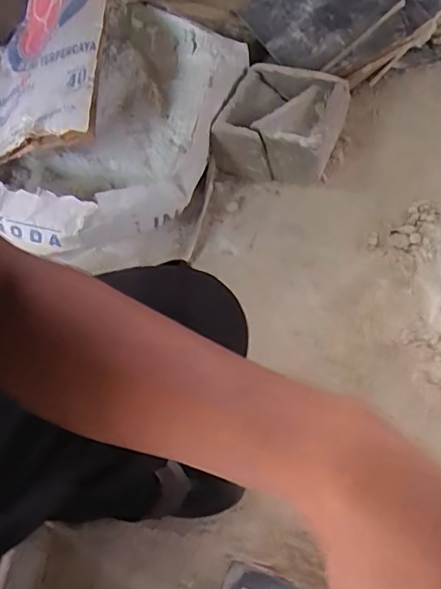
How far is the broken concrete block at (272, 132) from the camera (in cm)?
97.3
